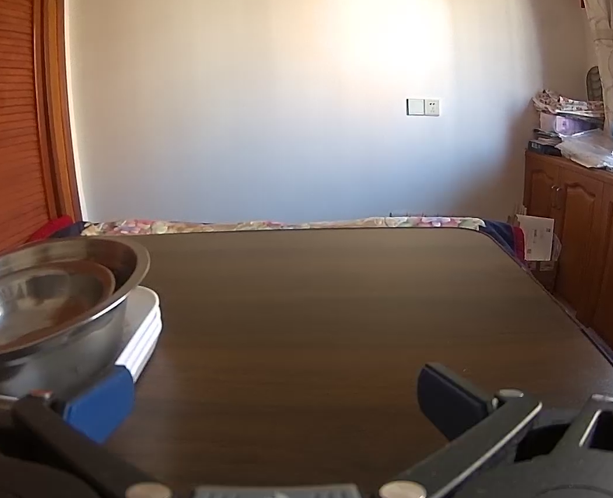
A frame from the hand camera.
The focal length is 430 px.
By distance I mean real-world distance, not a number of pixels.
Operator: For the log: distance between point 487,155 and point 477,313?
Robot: around 2.03 m
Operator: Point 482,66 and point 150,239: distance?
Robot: around 2.04 m
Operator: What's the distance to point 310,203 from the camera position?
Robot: around 2.25 m
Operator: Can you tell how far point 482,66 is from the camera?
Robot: around 1.97 m
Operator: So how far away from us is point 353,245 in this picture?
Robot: around 0.50 m
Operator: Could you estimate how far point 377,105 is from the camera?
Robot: around 2.08 m
